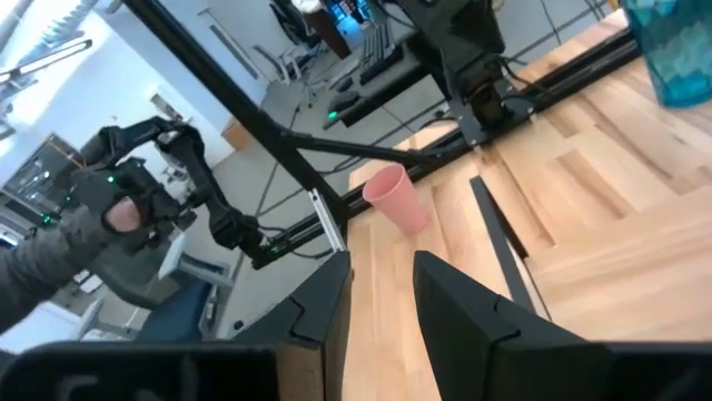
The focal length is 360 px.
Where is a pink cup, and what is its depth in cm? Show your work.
Position in the image: (389, 189)
Edges: (378, 172), (410, 234)
Size in pixels = sqrt((410 - 378)^2 + (234 - 172)^2) = 70 px
Actual size: about 12.3 cm
Depth = focal length * actual size / size in pixels = 360 * 12.3 / 70 = 63.3 cm
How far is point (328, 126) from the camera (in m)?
1.144
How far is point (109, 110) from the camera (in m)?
4.939
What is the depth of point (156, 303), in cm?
197.7
